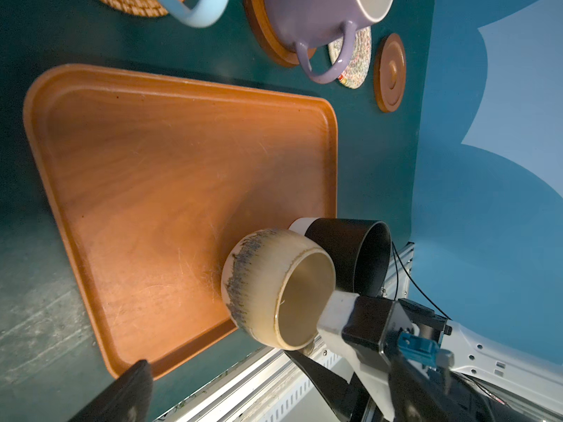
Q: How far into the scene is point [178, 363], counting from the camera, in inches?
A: about 8.0 inches
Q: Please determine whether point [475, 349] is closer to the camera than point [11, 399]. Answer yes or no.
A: no
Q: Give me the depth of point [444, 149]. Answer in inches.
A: about 23.4 inches
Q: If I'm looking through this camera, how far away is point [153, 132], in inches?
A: about 7.0 inches
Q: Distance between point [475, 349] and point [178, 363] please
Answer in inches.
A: about 16.5 inches
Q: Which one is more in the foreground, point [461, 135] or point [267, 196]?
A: point [267, 196]
